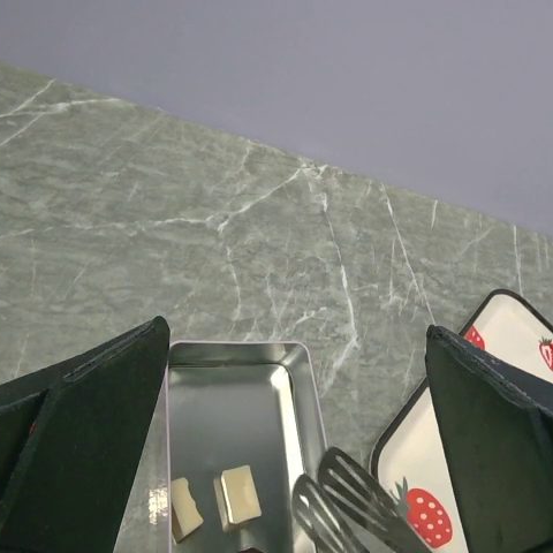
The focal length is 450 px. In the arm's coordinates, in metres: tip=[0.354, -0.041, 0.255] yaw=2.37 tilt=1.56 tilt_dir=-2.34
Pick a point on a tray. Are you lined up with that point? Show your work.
Tray: at (243, 406)
Spot straight below the gripper: (179, 488)
Gap right in the image ≈ 0.042 m
Gap up in the image ≈ 0.073 m
Image right, in the arm's axes = (cos(yaw), sin(yaw)) = (cos(2.37), sin(2.37)) = (-0.717, 0.697)
Image up, in the arm's axes = (-sin(yaw), cos(yaw)) = (-0.697, -0.717)
Move = gap right · image right + gap up · image up = 0.042 · (-0.717, 0.697) + 0.073 · (-0.697, -0.717) = (-0.081, -0.023) m
Target = tip + move = (0.354, -0.041) + (-0.081, -0.023) = (0.273, -0.064) m
Distance to move = √((-0.081)² + (-0.023)²) = 0.084 m
Lined up (within 0.02 m)? 0.084 ≥ 0.02, so no
